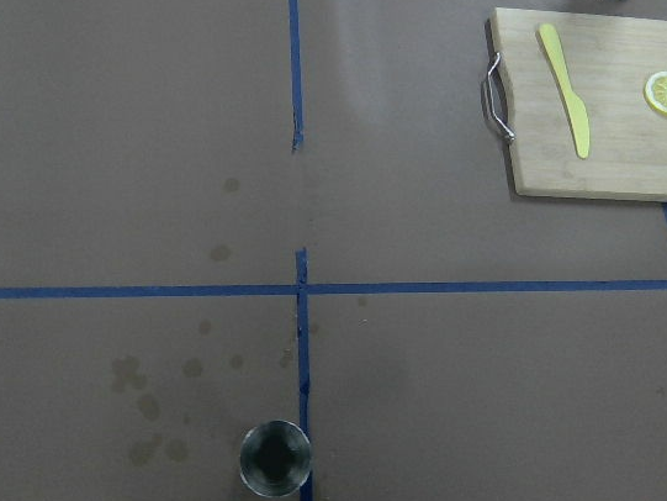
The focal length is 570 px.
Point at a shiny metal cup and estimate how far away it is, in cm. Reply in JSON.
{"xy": [265, 473], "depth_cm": 39.5}
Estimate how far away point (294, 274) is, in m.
0.543
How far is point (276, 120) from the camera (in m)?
0.603
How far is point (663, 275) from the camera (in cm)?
58.9
